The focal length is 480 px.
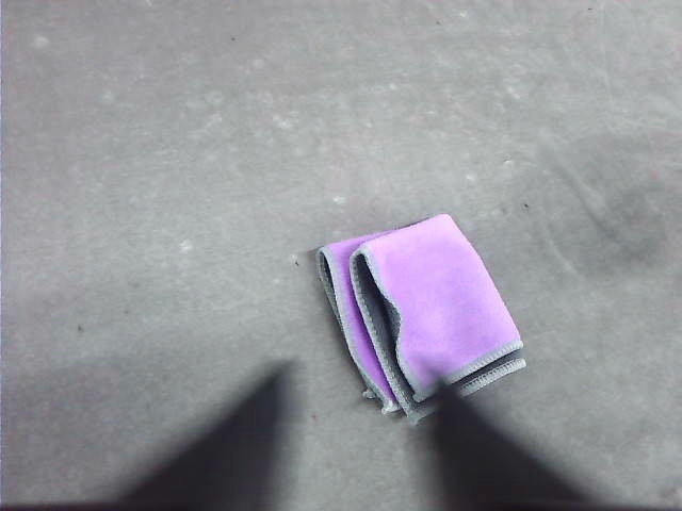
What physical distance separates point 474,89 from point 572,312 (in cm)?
24.8

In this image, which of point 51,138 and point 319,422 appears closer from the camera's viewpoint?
point 319,422

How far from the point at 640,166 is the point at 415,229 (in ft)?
0.940

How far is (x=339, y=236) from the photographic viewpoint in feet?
1.257

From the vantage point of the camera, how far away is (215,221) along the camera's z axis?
36.6 centimetres

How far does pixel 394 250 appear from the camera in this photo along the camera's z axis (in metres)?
0.360

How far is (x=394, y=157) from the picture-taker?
435mm

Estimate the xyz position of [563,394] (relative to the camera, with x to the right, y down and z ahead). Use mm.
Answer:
(154, 103, 359)

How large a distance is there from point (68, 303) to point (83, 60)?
0.733 ft

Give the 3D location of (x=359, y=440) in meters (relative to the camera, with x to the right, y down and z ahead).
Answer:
(0.003, 0.120, 0.314)

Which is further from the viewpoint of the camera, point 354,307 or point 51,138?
point 51,138

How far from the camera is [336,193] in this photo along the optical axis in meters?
0.402

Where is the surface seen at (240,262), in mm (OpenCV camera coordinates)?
(-84, 6, 355)

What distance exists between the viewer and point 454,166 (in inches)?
17.49

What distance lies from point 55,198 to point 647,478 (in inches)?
18.26

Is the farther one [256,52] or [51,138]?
[256,52]

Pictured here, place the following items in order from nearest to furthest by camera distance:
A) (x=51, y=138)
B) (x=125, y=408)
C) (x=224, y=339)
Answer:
(x=125, y=408) < (x=224, y=339) < (x=51, y=138)

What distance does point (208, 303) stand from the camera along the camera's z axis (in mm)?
335

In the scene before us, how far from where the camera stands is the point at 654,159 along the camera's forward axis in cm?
51.0

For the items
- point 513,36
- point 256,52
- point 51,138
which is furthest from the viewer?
point 513,36

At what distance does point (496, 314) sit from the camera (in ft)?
1.197

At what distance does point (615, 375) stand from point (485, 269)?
128 mm

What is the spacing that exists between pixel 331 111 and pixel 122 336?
0.261 metres
